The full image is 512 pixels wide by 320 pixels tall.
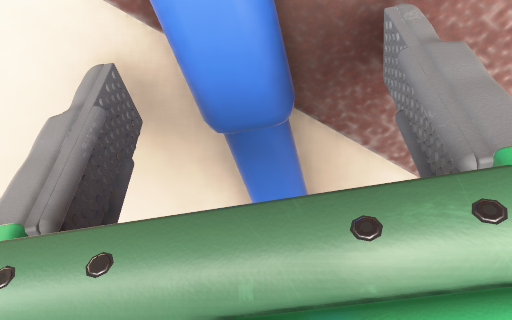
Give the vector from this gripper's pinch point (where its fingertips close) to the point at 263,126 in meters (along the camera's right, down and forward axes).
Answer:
(0.004, 0.020, 0.006)

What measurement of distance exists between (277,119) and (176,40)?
47 mm

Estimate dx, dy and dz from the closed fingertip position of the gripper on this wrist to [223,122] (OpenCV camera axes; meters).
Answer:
(-0.011, 0.019, 0.004)

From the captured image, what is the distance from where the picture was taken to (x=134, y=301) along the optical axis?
0.199ft

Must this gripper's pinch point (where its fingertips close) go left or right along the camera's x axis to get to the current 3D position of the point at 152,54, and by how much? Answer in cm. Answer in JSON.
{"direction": "left", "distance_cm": 4.1}

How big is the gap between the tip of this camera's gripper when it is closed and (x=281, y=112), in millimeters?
19

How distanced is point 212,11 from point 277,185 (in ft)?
0.283

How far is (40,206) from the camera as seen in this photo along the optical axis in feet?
0.316

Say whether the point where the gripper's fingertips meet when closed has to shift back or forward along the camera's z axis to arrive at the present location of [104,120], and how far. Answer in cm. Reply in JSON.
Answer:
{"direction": "back", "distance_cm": 2.3}

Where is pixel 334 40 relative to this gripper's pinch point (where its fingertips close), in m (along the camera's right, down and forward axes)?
(0.032, -0.013, 0.007)

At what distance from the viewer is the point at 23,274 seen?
0.225ft

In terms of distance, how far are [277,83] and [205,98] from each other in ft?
0.087

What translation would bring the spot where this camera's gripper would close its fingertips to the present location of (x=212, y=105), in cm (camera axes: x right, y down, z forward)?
(-1.4, 1.3, -0.1)

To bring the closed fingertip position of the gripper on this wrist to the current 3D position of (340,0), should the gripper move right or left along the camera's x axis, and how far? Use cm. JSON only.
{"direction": "right", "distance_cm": 3.2}

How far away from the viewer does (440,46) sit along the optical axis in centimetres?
11.0

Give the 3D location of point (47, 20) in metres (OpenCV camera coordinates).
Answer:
(-0.081, -0.054, 0.158)

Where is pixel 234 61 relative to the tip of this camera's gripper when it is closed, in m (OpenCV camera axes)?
(-0.005, 0.001, -0.016)

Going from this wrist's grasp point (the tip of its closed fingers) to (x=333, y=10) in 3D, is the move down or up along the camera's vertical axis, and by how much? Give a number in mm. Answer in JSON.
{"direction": "up", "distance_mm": 22}

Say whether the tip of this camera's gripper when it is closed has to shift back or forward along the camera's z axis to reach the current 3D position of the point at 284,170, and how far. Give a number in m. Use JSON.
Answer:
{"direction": "forward", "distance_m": 0.028}

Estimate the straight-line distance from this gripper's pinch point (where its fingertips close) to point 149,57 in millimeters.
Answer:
48
